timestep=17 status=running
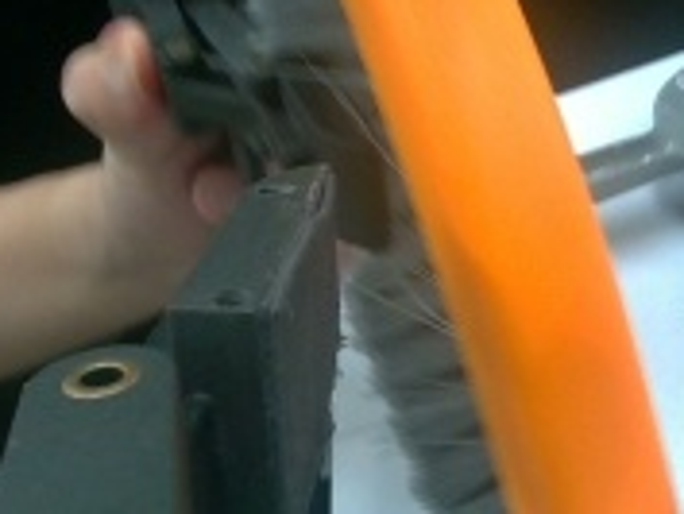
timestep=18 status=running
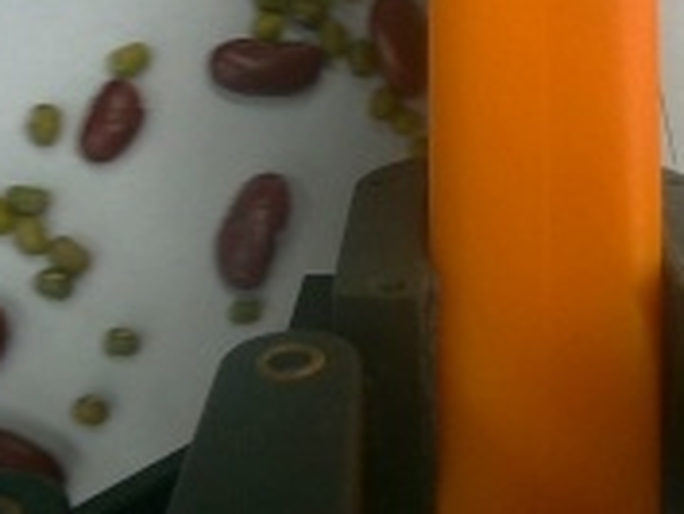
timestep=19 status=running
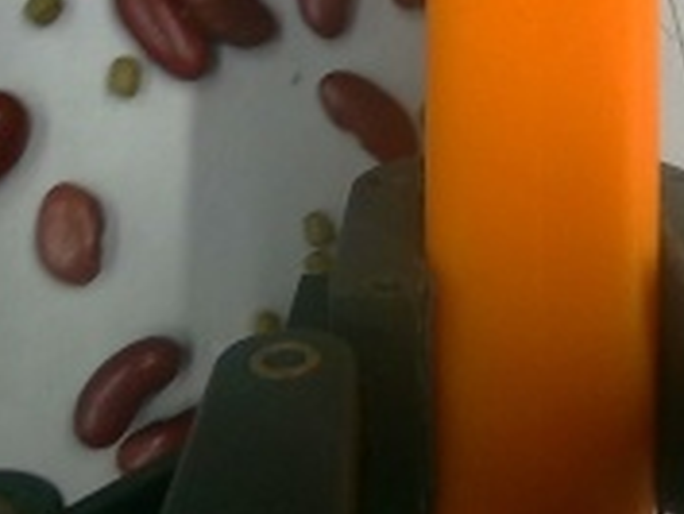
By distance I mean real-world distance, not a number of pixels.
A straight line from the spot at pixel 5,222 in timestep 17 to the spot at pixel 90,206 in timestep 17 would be 2 inches long.
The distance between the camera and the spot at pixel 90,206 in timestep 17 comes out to 14 inches.
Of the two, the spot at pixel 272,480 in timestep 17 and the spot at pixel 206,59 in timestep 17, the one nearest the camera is the spot at pixel 272,480 in timestep 17.
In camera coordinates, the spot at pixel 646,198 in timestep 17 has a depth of 15 inches.
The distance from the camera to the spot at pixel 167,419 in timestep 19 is 5 inches.
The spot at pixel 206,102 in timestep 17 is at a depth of 8 inches.
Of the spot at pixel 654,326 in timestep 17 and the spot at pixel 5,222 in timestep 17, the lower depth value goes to the spot at pixel 654,326 in timestep 17.
